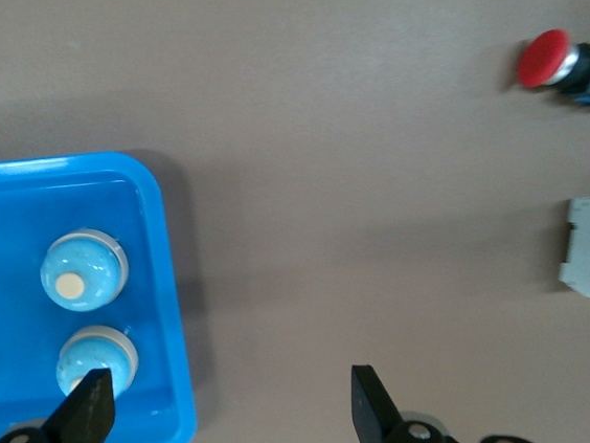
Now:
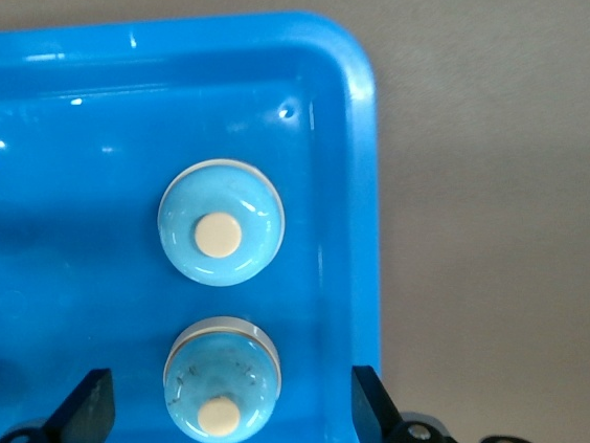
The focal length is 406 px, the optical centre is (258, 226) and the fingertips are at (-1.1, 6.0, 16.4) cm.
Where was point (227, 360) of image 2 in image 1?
[89, 355]
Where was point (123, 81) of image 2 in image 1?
[9, 186]
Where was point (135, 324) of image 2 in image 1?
[40, 332]
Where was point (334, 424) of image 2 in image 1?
[173, 392]
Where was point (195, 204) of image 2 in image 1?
[57, 266]
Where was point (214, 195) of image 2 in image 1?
[68, 260]
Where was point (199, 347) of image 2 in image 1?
[74, 347]
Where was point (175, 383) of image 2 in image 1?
[60, 369]
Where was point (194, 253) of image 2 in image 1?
[58, 296]
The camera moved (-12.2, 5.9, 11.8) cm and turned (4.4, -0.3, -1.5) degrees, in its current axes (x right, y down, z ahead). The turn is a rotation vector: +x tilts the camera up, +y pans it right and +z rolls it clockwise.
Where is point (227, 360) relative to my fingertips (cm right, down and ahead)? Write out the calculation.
In image 1: (89, 355)
Lens distortion: small
With the camera's turn undone = (89, 355) rotated by (-4.4, 0.3, 1.5) degrees = (83, 385)
Shift in x = 83 - 227 = -144 px
Pixels from centre = 83 - 258 = -175 px
Depth = (focal length * move right - pixels from centre * move ahead) / shift = (406 * (-12.2) - (-175) * 11.8) / (-144) = (-4953.2 - (-2065)) / (-144) = -2888.2 / (-144) = 20.1 cm
Right of the camera = (x - centre x) * depth / focal length = (227 - 258) * 20.1 / 406 = -1.5 cm
Down from the camera = (y - centre y) * depth / focal length = (360 - 226) * 20.1 / 406 = 6.6 cm
From the fingertips = (right, down, depth) - fingertips = (-1.5, 6.6, 20.1) - (-1.1, 6.0, 16.4) = (-0.4, 0.6, 3.7) cm
Would closing now pinch that exact spot? no
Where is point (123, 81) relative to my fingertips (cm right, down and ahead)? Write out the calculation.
In image 1: (9, 186)
Lens distortion: small
With the camera's turn undone = (9, 186) rotated by (-4.4, 0.3, 1.5) degrees = (14, 211)
Shift in y = 211 - 81 = 130 px
Pixels from centre = 211 - 226 = -15 px
Depth = (focal length * move down - pixels from centre * move ahead) / shift = (406 * 5.9 - (-15) * 11.8) / 130 = (2395.4 - (-177)) / 130 = 2572.4 / 130 = 19.8 cm
Right of the camera = (x - centre x) * depth / focal length = (123 - 258) * 19.8 / 406 = -6.6 cm
Down from the camera = (y - centre y) * depth / focal length = (81 - 226) * 19.8 / 406 = -7.1 cm
From the fingertips = (right, down, depth) - fingertips = (-6.6, -7.1, 19.8) - (-1.1, 6.0, 16.4) = (-5.5, -13.1, 3.4) cm
Would closing now pinch that exact spot? no
